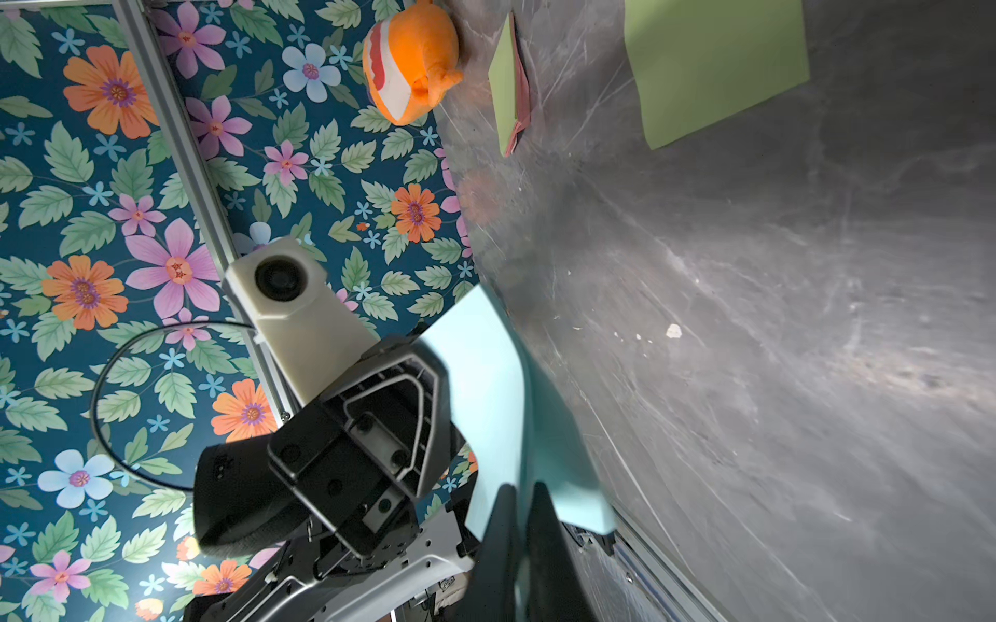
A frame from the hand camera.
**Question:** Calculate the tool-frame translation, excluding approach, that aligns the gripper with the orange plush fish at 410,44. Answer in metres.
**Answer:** Move the gripper 0.117 metres to the left and 0.154 metres up.

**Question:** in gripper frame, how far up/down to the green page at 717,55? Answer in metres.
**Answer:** The up/down move of the end effector in its own frame that lines it up with the green page at 717,55 is 0.108 metres up.

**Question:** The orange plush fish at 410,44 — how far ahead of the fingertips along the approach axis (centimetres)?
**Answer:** 39.2 centimetres or so.

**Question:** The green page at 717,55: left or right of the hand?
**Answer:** Right!

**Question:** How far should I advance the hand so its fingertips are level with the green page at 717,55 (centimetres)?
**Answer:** About 10.2 centimetres along the axis.

